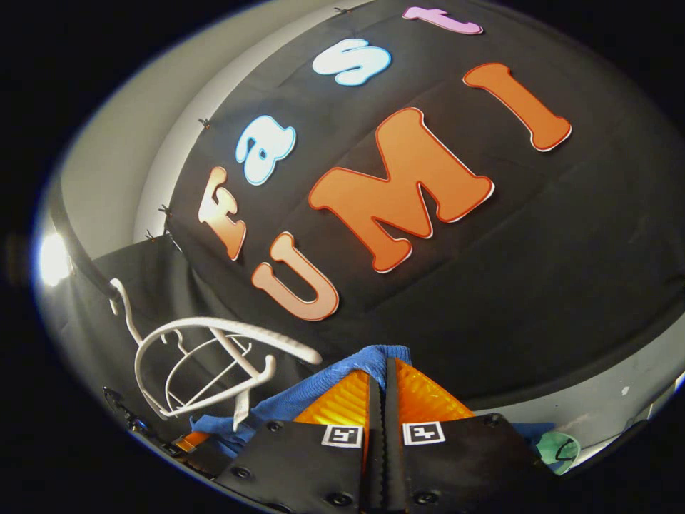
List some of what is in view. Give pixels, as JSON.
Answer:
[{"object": "white hanger", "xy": [205, 356]}, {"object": "rail", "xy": [72, 250]}, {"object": "blue garment", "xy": [290, 402]}]

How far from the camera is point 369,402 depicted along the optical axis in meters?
0.086

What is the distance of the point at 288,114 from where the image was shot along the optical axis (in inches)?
21.21

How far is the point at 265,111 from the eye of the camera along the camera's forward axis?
0.567 meters

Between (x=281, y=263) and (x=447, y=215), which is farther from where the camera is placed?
(x=281, y=263)

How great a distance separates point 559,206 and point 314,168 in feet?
2.049

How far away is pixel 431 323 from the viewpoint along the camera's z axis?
0.598 metres

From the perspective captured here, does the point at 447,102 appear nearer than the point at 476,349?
Yes

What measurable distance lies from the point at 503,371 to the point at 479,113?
3.059ft

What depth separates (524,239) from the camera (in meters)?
0.412

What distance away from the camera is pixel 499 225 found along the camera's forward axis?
42.8 centimetres

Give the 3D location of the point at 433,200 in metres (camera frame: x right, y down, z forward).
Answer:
(0.200, -0.147, 0.470)

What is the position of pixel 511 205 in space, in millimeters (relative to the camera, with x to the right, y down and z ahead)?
(372, -136, 400)

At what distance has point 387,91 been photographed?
1.341 feet

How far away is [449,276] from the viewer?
52.3 centimetres

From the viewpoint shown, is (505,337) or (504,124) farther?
(505,337)

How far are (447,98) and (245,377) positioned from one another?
1433 mm

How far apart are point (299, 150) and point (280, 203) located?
0.177m
